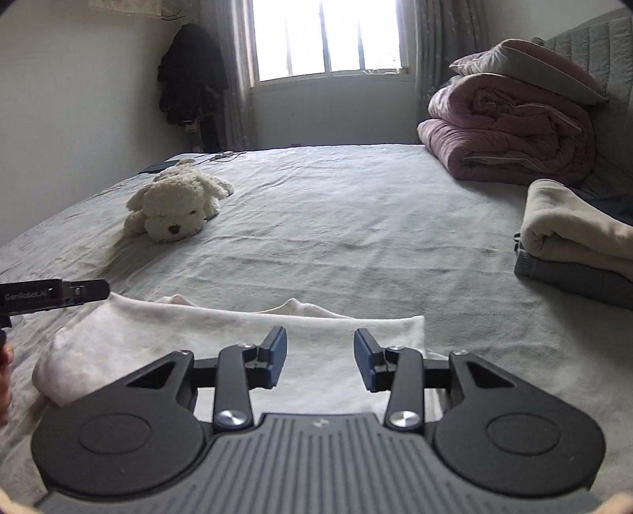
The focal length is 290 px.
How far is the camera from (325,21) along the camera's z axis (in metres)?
1.93

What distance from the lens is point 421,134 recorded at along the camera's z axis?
1073 mm

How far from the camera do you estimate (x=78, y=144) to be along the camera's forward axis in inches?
52.92

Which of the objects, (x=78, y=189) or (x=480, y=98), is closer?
(x=480, y=98)

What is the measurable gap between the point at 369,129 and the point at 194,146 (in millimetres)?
1564

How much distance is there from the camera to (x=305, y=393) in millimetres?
184

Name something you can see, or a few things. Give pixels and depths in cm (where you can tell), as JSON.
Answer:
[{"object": "white plush dog", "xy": [173, 209], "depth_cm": 45.7}, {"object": "window", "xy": [328, 35]}, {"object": "grey bed sheet", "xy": [355, 220], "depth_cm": 47.5}, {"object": "pillow", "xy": [533, 65], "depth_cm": 47.6}, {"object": "rolled pink duvet", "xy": [510, 130], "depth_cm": 61.1}]

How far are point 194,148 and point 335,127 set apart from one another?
1.29m

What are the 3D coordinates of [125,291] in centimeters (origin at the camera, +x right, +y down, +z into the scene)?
(-26.1, 3.9, 33.5)

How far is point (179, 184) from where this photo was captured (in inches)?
17.85

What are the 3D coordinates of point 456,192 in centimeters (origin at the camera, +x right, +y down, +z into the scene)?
(30.3, -15.3, 58.4)

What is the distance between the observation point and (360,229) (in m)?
0.44

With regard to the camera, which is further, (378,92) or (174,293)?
(378,92)

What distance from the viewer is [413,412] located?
5.8cm

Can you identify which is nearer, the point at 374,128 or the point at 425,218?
the point at 425,218

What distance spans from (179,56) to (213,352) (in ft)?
8.82

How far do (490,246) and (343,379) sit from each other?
29.4 cm

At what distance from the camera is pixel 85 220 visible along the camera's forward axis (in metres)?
0.71
